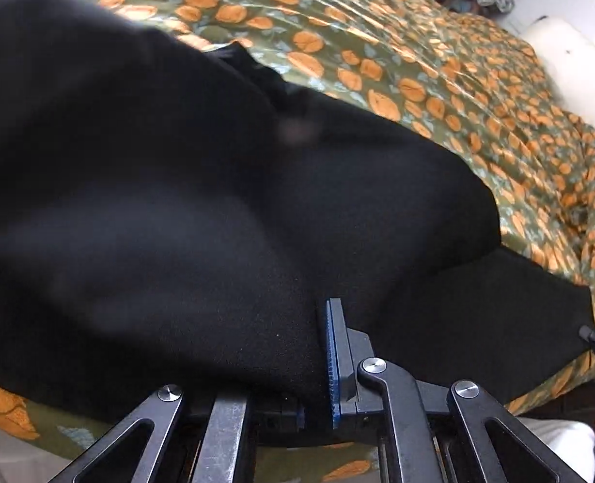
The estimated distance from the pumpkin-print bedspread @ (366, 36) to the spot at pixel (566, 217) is 63.9 cm.
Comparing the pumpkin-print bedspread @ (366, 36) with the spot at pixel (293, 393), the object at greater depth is the pumpkin-print bedspread @ (366, 36).
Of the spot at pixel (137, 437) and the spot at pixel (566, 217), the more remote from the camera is the spot at pixel (566, 217).
